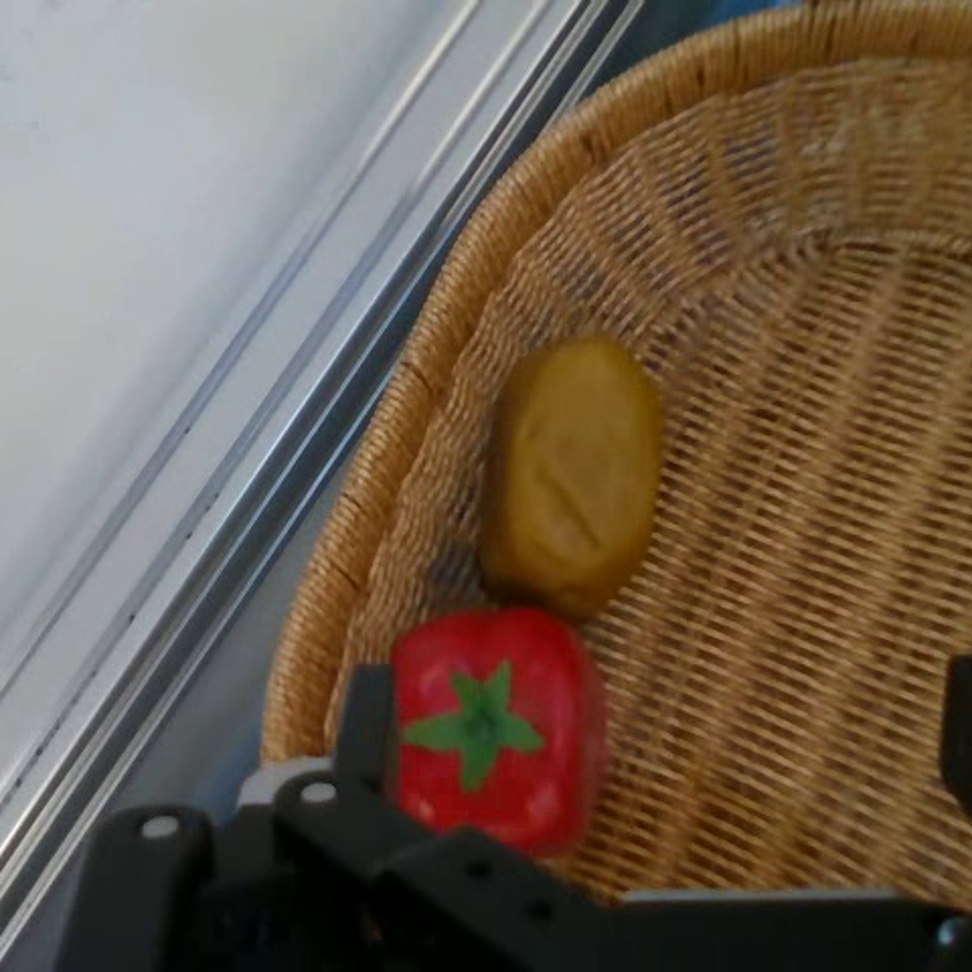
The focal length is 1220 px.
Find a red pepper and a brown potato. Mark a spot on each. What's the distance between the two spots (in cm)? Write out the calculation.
Red pepper: at (499, 727), depth ≈ 35.0 cm
Brown potato: at (572, 474), depth ≈ 37.3 cm
Offset in the image plane ≈ 7.6 cm
Depth offset = 37.3 - 35.0 = 2.3 cm
Total distance = √(offset in the image plane² + depth offset²) = √(7.6² + 2.3²) = 7.9 cm
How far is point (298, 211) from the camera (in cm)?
54.3
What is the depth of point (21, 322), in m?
0.472
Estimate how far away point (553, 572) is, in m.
0.371
